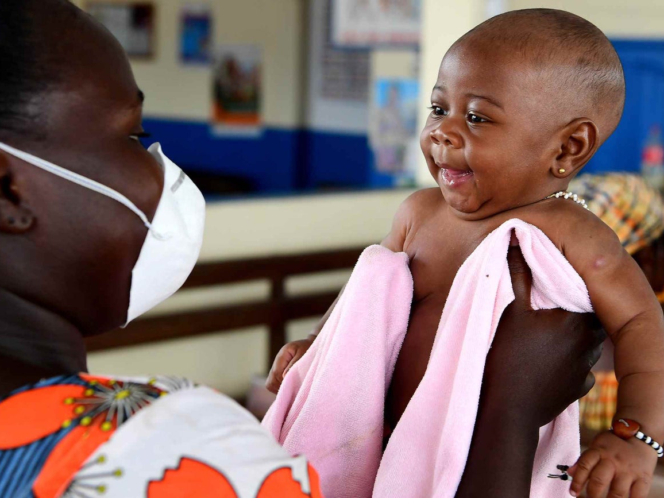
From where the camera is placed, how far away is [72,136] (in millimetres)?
668

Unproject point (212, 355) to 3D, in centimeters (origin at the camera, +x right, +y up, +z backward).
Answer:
(-47, -41, -320)

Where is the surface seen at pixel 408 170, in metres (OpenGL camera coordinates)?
(0.49, 0.51, -5.31)

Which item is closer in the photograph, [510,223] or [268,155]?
[510,223]

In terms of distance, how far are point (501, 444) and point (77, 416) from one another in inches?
17.2

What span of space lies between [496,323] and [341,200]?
271 cm

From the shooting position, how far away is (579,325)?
93 cm

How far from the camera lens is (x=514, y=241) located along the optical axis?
0.94 metres

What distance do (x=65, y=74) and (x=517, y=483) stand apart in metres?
0.58

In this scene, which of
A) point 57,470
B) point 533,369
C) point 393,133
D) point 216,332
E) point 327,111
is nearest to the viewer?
point 57,470

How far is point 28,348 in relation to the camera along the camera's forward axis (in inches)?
27.4

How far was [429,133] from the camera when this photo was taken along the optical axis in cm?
103

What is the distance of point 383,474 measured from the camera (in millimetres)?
885

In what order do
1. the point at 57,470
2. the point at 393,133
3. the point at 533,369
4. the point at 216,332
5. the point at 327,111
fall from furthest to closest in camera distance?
the point at 327,111
the point at 393,133
the point at 216,332
the point at 533,369
the point at 57,470

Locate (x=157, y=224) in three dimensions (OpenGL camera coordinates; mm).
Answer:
(-164, 23, -767)

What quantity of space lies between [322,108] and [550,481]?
626 cm

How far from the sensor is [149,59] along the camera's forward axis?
725cm

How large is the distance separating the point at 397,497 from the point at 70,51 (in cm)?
55

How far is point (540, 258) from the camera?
0.92 meters

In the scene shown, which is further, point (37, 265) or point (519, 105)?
point (519, 105)

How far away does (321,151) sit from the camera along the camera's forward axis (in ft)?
23.2

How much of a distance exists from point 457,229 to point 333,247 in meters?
2.53

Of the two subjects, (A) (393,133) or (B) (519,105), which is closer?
(B) (519,105)
